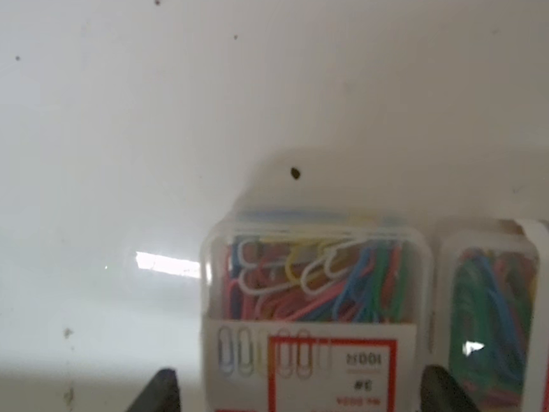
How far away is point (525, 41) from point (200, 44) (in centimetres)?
8.1

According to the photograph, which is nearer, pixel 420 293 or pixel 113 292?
pixel 420 293

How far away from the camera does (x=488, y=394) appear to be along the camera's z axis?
100 millimetres

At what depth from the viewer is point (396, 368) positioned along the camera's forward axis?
9.2 centimetres

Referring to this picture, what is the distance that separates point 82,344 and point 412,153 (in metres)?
0.11

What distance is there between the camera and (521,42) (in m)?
0.10

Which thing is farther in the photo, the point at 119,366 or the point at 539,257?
the point at 119,366

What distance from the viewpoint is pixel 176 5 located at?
0.345 feet

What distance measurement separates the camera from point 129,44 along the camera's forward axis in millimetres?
109

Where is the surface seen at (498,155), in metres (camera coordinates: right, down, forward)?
(0.058, -0.012, 0.108)

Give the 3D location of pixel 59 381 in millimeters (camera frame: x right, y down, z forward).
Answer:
(-63, 47, 136)

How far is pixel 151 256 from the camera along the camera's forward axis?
0.406 feet

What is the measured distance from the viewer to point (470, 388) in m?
0.10

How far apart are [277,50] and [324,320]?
0.06 meters

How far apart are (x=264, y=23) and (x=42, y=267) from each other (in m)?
0.09

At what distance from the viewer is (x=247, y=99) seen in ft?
0.36

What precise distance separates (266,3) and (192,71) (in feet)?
0.08

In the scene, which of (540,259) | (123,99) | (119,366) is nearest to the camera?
(540,259)

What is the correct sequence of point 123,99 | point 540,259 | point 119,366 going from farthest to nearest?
point 119,366, point 123,99, point 540,259

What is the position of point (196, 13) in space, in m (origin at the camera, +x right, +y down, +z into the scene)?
(-0.020, -0.046, 0.105)

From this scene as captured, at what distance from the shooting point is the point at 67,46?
4.35 inches

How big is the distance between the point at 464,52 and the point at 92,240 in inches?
4.33

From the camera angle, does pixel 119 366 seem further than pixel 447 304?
Yes
